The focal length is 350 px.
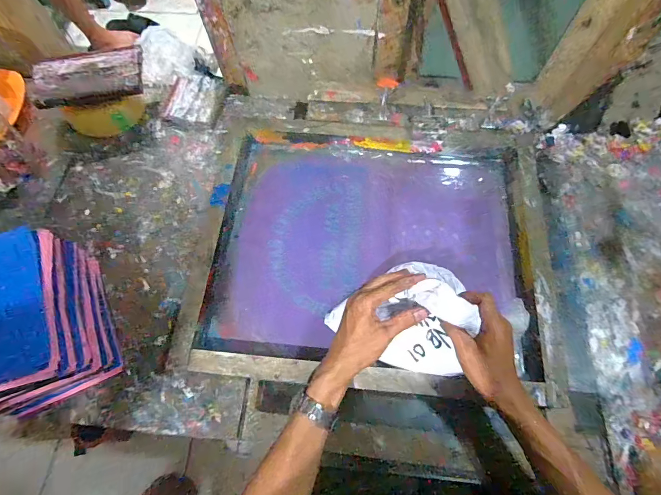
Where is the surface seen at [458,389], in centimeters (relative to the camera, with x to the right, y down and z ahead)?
(18.1, 20.2, 50.3)

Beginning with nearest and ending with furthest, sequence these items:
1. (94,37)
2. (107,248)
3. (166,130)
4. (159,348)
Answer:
(159,348), (107,248), (166,130), (94,37)

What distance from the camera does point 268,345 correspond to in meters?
0.55

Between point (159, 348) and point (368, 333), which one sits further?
point (159, 348)

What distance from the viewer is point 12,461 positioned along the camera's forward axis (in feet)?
3.22

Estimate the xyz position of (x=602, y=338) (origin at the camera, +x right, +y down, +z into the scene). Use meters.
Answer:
(0.415, 0.138, 0.541)

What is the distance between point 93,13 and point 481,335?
210.6 cm

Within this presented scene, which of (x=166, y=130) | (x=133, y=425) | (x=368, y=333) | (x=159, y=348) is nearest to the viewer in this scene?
(x=368, y=333)

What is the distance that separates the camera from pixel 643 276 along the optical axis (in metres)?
0.58

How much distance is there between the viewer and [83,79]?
2.143ft

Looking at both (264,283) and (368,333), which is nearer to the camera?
(368,333)

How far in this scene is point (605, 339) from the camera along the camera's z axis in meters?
0.54

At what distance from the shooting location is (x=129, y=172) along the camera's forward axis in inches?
26.71

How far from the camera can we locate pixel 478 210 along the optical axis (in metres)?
0.64

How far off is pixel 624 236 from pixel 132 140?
0.92 meters

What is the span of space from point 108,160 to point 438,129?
0.62m

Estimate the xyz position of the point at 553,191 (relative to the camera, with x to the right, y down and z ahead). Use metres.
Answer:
(0.407, -0.103, 0.649)

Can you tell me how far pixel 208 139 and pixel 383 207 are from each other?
1.217ft

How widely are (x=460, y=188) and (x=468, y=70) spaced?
27.6 centimetres

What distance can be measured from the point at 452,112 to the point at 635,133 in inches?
13.75

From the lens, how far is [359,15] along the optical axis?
2.111ft

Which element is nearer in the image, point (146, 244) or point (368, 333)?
point (368, 333)

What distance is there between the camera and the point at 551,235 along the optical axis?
0.60 m
